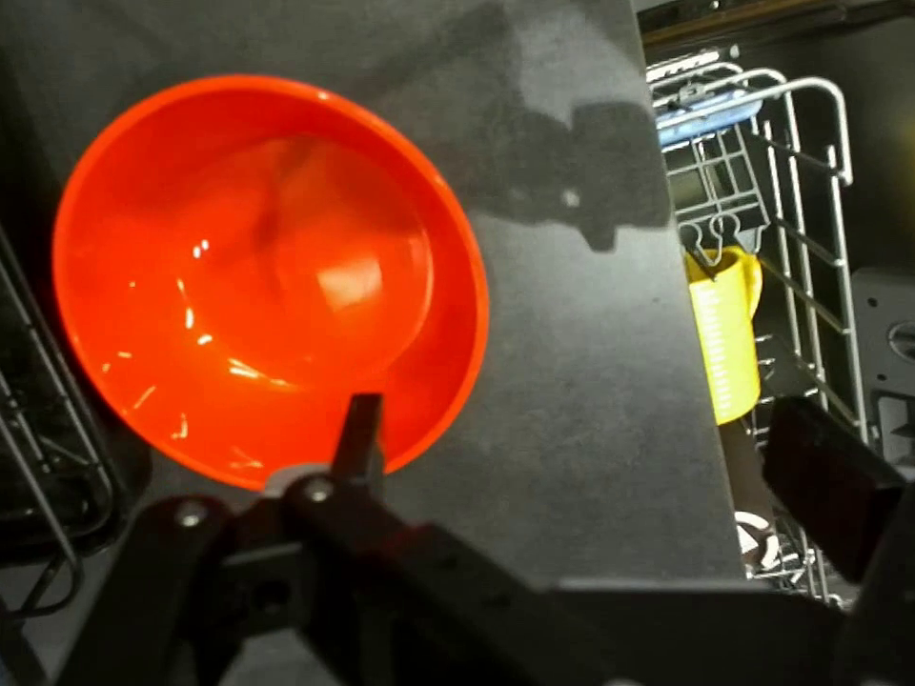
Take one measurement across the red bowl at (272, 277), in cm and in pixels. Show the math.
Actual size ≈ 13.7 cm
Edge pixels: (60, 308), (478, 248)
Apparent size = sqrt((478 - 60)^2 + (308 - 248)^2) = 422 px
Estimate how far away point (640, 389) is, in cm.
27.0
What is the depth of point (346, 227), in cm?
25.3
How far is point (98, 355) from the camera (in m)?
0.235
